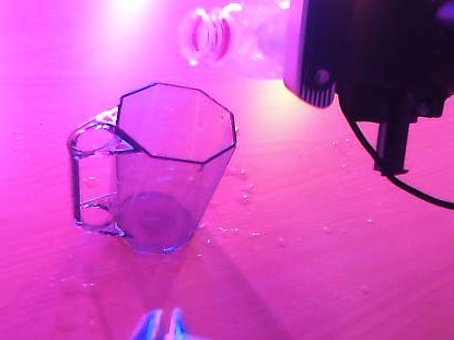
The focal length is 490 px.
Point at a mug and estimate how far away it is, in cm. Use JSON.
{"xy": [169, 137], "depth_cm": 33.2}
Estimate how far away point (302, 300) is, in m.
0.359
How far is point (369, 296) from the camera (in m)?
0.374
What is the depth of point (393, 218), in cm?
44.5
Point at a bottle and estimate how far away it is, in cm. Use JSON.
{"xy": [240, 36], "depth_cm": 31.7}
